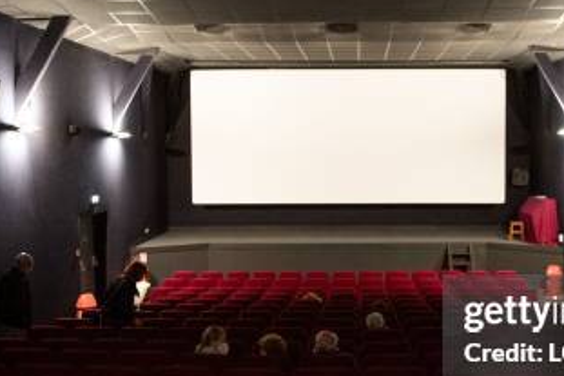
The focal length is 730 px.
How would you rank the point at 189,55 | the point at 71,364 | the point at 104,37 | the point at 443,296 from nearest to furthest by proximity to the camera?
the point at 71,364 → the point at 443,296 → the point at 104,37 → the point at 189,55

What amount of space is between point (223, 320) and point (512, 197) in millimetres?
11236

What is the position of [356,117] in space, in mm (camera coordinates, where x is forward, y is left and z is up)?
(15936, -1643, 1551)

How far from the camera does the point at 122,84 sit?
14.5 m

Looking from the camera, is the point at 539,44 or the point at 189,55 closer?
the point at 539,44

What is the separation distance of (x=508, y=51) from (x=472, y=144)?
245cm

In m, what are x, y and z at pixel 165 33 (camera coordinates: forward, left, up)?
(12.63, 1.95, 2.61)

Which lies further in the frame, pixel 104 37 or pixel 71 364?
pixel 104 37

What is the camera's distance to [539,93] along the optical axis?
16046 mm

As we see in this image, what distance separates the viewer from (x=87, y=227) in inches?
516

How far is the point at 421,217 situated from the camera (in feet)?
57.7

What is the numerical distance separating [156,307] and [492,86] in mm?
9636

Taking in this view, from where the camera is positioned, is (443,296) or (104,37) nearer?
(443,296)

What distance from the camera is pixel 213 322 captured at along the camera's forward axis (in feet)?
25.7

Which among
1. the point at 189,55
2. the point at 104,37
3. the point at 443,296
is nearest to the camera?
the point at 443,296

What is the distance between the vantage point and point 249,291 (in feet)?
35.6

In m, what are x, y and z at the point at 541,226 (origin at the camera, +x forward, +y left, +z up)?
(14.72, -5.39, -0.79)

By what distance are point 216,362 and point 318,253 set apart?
31.8 feet

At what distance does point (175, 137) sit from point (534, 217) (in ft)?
27.8

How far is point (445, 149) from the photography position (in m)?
15.8

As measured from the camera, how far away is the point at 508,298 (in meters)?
8.34

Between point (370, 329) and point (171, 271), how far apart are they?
837 centimetres

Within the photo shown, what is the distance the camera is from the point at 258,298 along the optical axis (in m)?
9.90
